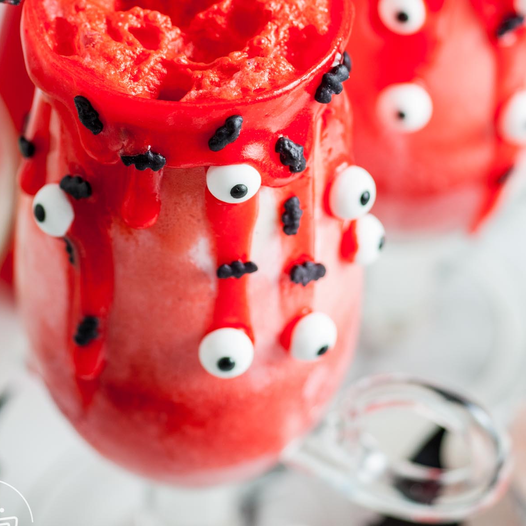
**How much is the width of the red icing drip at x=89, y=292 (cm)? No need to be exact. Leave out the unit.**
1

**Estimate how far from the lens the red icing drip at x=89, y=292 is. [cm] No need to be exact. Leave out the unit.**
39

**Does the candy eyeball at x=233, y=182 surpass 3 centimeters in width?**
no

